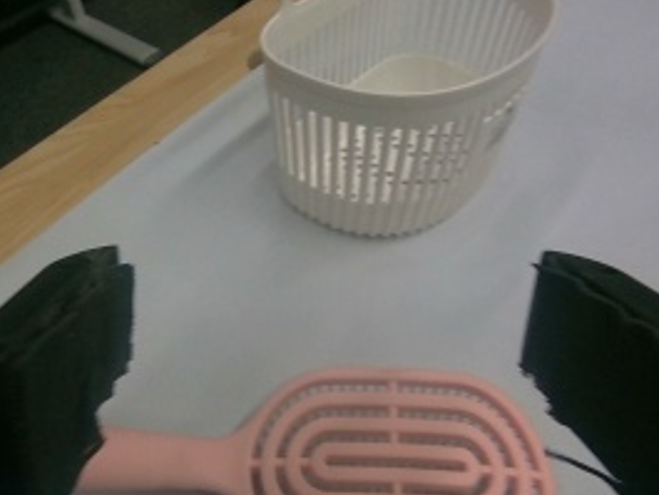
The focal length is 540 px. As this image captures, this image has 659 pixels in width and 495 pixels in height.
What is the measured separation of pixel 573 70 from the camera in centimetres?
41.8

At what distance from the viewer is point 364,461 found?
0.664 ft

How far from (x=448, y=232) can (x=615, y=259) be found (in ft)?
0.289

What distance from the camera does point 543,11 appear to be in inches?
11.23

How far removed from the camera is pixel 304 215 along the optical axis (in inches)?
12.70

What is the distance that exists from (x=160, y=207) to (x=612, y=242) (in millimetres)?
261

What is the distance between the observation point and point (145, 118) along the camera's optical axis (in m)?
0.409

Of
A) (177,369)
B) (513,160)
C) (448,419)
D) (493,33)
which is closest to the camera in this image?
(448,419)

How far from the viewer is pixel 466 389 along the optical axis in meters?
0.218

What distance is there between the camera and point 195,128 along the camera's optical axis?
0.373 meters

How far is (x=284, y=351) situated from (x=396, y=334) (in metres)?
0.056

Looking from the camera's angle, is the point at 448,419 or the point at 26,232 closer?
the point at 448,419

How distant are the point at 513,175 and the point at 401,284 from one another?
0.371ft

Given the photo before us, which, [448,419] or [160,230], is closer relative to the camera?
[448,419]

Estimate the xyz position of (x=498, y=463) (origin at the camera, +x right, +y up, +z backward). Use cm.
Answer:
(6.2, -8.0, -20.5)

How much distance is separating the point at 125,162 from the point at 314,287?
18.0 cm

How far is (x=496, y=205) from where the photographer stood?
33.1 cm

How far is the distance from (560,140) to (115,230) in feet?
0.948

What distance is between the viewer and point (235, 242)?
0.309m

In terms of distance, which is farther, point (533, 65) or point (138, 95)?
point (138, 95)

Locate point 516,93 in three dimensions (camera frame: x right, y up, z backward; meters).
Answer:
(0.089, 0.074, -0.271)

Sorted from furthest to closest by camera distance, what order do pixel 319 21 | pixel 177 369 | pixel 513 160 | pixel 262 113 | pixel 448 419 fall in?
pixel 262 113
pixel 513 160
pixel 319 21
pixel 177 369
pixel 448 419

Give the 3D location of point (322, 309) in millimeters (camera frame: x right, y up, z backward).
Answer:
(-4, -32, -281)
